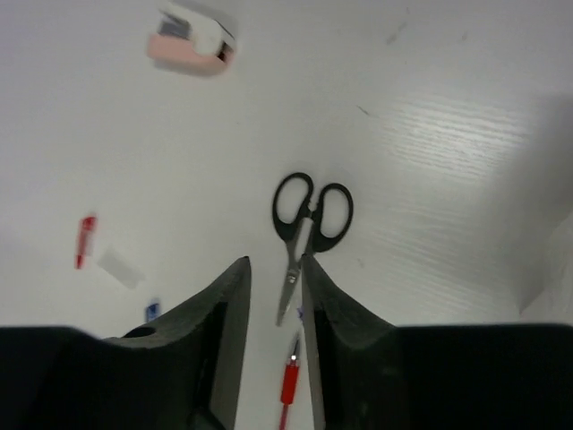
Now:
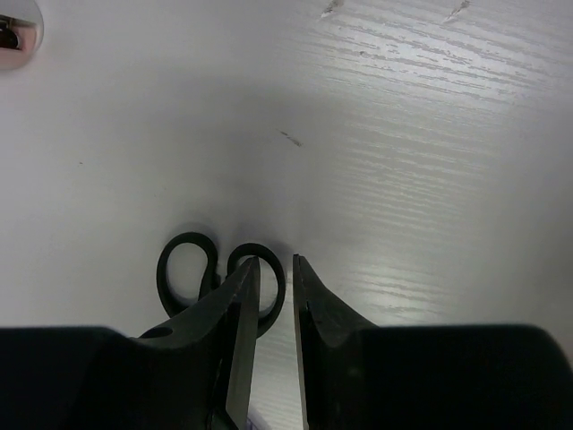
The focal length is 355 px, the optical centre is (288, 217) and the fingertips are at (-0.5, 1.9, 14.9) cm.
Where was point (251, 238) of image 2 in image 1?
[334, 179]
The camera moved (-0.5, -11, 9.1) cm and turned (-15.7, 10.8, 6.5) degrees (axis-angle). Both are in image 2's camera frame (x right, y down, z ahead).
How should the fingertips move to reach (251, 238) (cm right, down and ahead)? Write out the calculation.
In image 1: (334, 179)
Lens distortion: small
Without the rotation = (334, 179) rotated by (15.7, -10.8, -6.5) degrees = (257, 74)
Disparity in y = 74 − 238 = -164 px
Pixels from centre = 74 − 217 = -143 px
Depth = (focal length × move down − pixels from centre × move ahead) / disparity = (355 × (-11) − (-143) × 9.1) / (-164) = (-3905 − (-1301.3)) / (-164) = -2603.7 / (-164) = 15.9 cm
Right of the camera = (x − centre x) × depth / focal length = (251 − 288) × 15.9 / 355 = -1.7 cm
Down from the camera = (y − centre y) × depth / focal length = (238 − 217) × 15.9 / 355 = 0.9 cm
Offset = (right, down, depth) − fingertips = (-1.7, 0.9, 15.9) − (-0.5, 1.9, 14.9) = (-1.2, -1.0, 1.0) cm
Between the fingers? maybe
